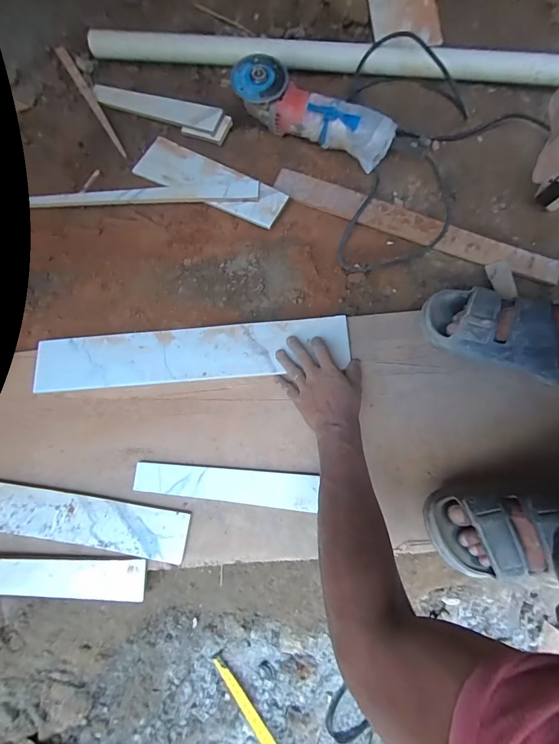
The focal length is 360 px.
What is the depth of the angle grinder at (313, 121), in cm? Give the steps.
Edges: (231, 72), (387, 153)
Physical size ≈ 30.3 cm
Size in the image = √((387 - 231)² + (153 - 72)²) = 176 px
Distance = focal length × physical size / size in the image = 360 × 30.3 / 176 = 62.0 cm
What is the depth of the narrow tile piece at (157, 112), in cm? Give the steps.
Edges: (96, 96), (220, 121)
Physical size ≈ 23.9 cm
Size in the image = √((220 - 96)² + (121 - 96)²) = 126 px
Distance = focal length × physical size / size in the image = 360 × 23.9 / 126 = 68.3 cm
